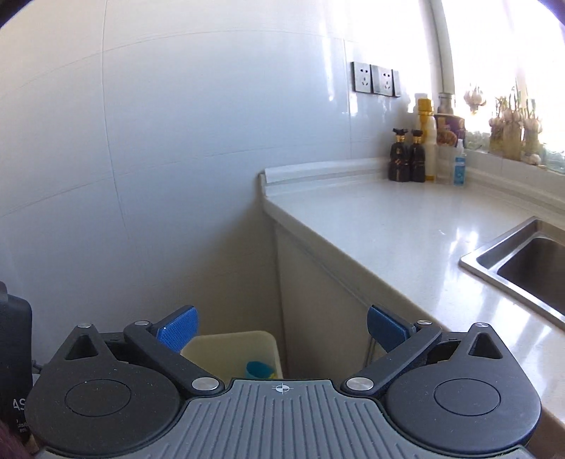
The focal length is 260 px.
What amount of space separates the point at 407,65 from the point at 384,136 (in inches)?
10.51

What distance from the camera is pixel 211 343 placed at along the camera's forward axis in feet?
1.916

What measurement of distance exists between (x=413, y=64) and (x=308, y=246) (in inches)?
27.97

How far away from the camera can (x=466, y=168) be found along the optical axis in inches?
24.24

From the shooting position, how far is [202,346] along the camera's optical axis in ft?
1.890

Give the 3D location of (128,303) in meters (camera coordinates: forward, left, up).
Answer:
(0.573, 0.396, -0.145)

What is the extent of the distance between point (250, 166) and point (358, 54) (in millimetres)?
432

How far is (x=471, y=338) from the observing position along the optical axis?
71 mm

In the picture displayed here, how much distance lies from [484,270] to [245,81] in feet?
1.849

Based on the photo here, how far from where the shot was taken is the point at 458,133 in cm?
64.0

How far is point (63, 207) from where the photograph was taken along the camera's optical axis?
1.434 feet

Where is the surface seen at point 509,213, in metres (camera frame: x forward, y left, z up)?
(0.425, -0.486, 0.071)

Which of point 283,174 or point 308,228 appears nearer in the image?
point 308,228

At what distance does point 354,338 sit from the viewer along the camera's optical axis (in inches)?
14.98

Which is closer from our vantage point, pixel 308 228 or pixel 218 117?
pixel 308 228

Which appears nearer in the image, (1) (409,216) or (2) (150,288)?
(1) (409,216)

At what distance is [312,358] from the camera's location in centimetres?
57.7

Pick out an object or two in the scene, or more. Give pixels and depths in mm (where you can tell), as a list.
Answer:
- bin [212, 348]: 587 mm
- white countertop [388, 230]: 381 mm
- steel sink [523, 261]
